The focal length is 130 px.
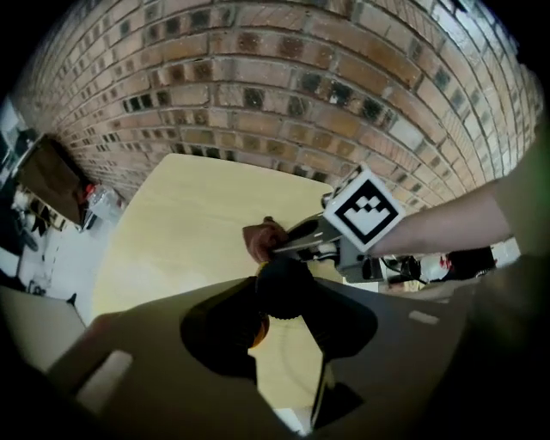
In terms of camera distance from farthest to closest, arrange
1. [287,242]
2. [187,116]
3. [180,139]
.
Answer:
1. [180,139]
2. [187,116]
3. [287,242]

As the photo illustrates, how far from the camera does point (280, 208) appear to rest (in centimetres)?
34.1

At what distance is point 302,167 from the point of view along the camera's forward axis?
15.24 inches

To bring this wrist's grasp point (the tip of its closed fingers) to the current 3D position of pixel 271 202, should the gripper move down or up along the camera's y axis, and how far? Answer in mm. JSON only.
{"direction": "up", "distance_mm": 89}

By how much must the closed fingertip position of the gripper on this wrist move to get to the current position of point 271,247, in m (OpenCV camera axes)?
(-0.016, -0.001, 0.096)

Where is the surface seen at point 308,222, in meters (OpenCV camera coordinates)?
(0.055, 0.012, 0.226)

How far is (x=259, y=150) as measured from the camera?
35.6cm

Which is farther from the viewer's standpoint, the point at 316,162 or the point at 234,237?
the point at 316,162

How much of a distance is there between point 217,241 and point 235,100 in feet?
1.075

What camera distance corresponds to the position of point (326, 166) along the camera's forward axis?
367 millimetres

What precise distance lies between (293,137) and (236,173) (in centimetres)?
19.1

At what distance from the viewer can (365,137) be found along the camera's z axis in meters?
0.264

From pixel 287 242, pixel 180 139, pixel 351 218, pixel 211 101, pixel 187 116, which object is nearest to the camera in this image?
pixel 351 218

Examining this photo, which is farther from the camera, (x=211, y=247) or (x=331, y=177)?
(x=331, y=177)

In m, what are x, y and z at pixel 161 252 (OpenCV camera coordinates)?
(-0.252, 0.081, 0.224)

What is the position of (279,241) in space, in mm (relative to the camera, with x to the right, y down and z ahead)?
(4, 43, 207)

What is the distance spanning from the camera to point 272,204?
34.3 centimetres

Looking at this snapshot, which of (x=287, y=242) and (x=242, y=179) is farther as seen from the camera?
(x=242, y=179)

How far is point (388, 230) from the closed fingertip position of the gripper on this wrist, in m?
0.113

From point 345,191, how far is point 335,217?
1.10 inches

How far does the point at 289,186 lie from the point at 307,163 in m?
0.088

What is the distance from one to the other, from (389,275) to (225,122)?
5.808ft

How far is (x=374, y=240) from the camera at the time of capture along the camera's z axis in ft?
0.384

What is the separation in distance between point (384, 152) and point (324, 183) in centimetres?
21.2

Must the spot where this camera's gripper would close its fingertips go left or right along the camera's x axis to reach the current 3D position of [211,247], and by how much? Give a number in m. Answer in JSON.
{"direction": "left", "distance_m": 0.147}

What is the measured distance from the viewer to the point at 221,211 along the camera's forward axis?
0.302 metres

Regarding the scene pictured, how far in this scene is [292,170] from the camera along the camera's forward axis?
0.404 metres
